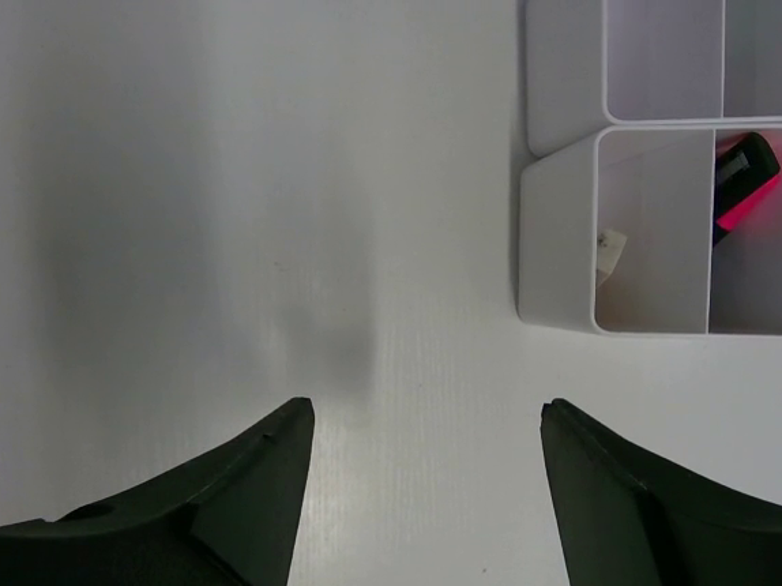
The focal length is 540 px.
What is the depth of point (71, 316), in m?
0.230
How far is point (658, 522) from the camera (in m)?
0.075
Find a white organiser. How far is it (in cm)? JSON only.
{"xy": [639, 183], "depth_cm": 27.9}
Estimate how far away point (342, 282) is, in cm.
27.2
